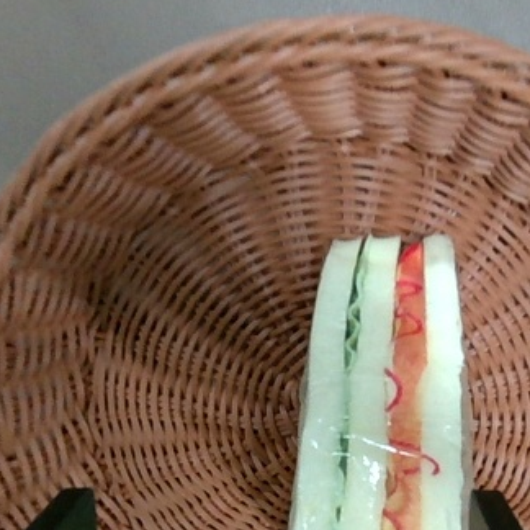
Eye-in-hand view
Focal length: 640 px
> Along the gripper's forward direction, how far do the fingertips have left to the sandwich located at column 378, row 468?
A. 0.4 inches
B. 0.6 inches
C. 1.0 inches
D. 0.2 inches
C. 1.0 inches
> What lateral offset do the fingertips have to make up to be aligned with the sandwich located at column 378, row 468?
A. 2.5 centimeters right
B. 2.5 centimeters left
A. 2.5 centimeters right
